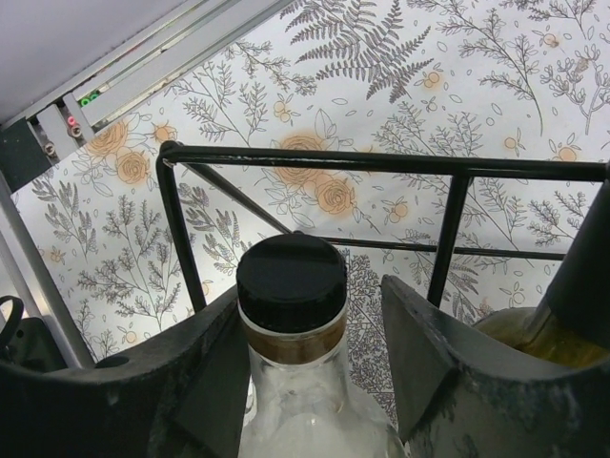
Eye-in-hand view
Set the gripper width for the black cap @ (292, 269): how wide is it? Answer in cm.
2.7 centimeters
